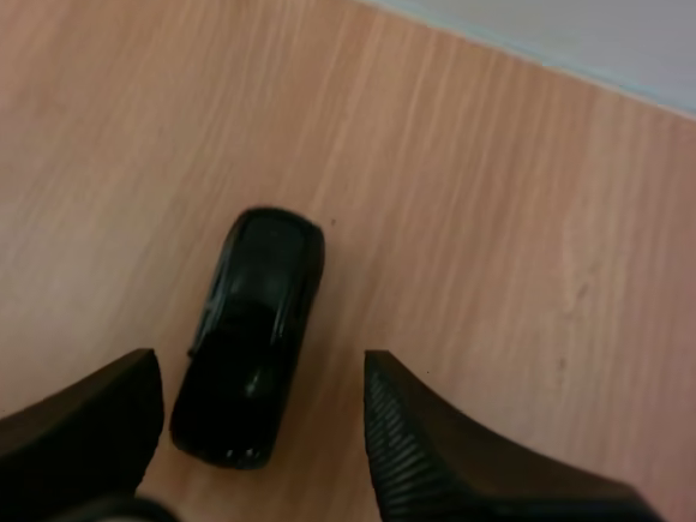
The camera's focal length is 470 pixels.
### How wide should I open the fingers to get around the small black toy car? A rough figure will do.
3cm

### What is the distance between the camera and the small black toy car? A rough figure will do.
12cm

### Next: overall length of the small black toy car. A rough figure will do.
7cm

